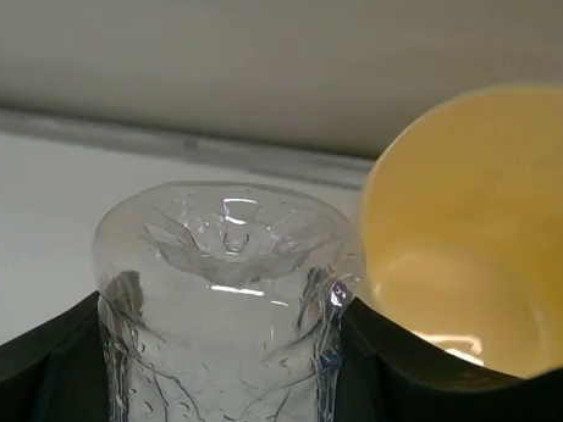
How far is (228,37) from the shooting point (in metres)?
0.497

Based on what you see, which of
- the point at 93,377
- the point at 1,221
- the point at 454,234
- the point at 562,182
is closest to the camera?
the point at 93,377

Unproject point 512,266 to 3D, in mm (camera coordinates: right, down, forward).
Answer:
(229, 56, 497)

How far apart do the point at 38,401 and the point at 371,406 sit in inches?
2.04

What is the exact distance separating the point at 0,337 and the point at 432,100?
553mm

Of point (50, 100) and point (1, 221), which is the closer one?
point (1, 221)

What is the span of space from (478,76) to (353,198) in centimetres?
19.1

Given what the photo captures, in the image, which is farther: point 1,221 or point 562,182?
point 1,221

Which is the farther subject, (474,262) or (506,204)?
(474,262)

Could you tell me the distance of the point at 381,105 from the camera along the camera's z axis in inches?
21.38

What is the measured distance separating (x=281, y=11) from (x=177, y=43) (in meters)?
0.131

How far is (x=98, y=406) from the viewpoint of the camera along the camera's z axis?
0.328 ft

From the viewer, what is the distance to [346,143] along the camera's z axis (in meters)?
0.619

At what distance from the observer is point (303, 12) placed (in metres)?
0.451

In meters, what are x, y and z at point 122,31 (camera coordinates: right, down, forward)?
(-0.175, -0.199, 0.520)

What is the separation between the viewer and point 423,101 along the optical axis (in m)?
0.524

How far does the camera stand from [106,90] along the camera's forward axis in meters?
0.625

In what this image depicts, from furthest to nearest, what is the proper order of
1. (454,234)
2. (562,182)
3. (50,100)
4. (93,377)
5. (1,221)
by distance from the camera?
(50,100) > (1,221) > (454,234) > (562,182) > (93,377)

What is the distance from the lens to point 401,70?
0.490 metres

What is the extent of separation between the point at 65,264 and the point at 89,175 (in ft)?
0.416

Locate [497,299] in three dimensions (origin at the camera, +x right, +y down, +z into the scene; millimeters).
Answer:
(213, 88, 492)

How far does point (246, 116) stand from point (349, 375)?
54.6 centimetres

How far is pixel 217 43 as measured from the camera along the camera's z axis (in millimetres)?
508
